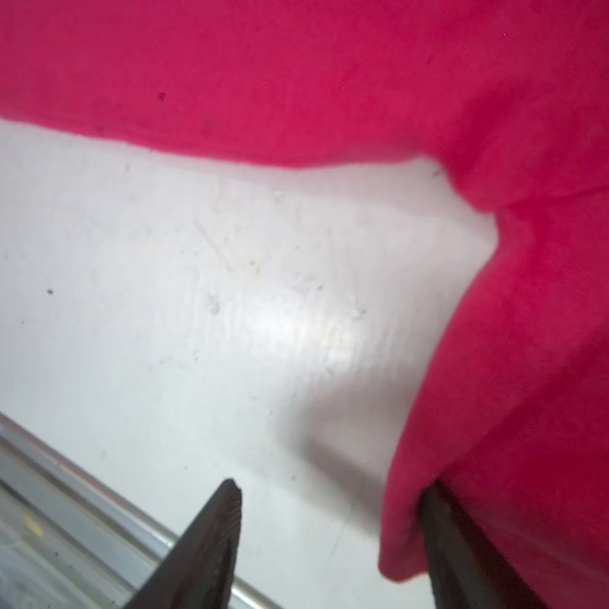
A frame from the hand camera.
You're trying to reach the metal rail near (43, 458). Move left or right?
left

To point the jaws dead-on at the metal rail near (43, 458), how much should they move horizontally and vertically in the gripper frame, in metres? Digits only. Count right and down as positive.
-0.149, 0.063

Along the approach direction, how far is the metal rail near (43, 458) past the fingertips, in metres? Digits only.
0.067

